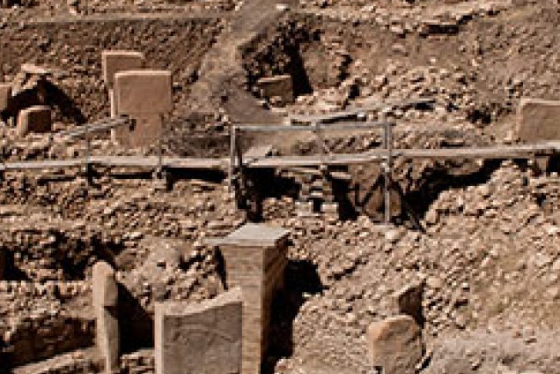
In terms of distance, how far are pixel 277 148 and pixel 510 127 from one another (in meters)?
4.93

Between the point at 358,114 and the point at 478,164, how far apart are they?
9.21 feet

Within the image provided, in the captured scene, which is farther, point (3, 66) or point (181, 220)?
point (3, 66)

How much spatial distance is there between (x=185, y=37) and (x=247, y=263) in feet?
31.1

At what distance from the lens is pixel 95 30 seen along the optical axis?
22811mm

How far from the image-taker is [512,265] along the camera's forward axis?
1443 centimetres

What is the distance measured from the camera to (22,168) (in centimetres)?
1711

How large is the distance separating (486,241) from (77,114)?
10162 millimetres

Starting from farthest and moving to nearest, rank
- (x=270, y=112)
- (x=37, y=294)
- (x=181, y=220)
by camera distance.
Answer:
1. (x=270, y=112)
2. (x=181, y=220)
3. (x=37, y=294)

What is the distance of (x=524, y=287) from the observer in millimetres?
14018

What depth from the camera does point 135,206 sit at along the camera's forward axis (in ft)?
55.1

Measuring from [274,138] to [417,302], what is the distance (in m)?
4.91

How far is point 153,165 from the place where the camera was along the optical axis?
1724 centimetres

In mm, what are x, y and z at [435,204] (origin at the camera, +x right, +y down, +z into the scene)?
(2292, 253, 17195)

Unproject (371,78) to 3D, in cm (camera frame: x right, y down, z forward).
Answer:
(176, -210, 2242)

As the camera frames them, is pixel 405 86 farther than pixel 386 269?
Yes

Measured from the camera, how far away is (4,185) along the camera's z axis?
669 inches

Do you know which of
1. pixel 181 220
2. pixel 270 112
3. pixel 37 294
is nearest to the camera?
pixel 37 294

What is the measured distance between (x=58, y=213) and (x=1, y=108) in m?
4.27

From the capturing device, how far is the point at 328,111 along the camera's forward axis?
20.3m

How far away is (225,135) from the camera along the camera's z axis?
1809 centimetres

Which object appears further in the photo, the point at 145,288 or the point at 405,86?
the point at 405,86

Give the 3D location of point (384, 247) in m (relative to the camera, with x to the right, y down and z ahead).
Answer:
(1.37, 0.79, 15.29)
